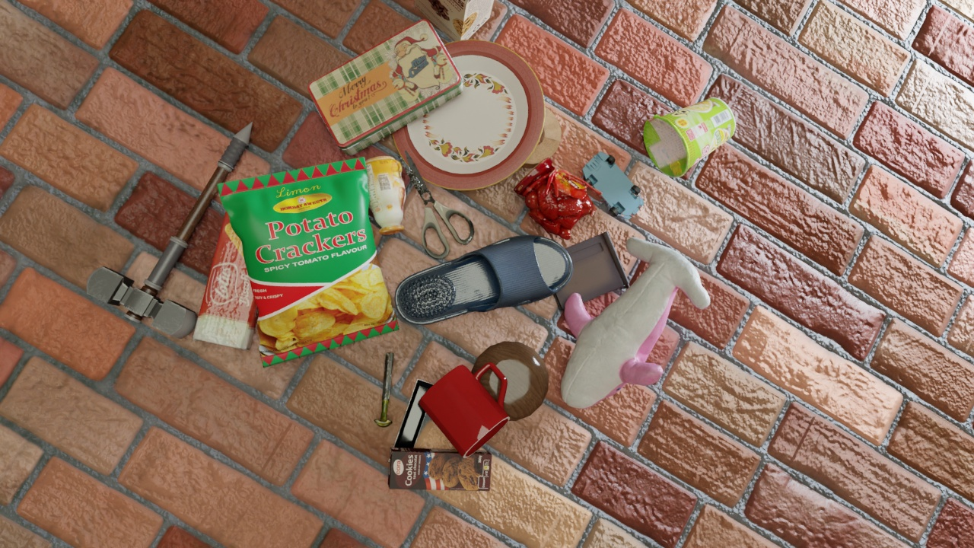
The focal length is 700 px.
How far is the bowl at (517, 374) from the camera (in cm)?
101.5
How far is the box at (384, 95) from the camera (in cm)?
101.0
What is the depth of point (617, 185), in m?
1.046
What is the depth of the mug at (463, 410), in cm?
96.7
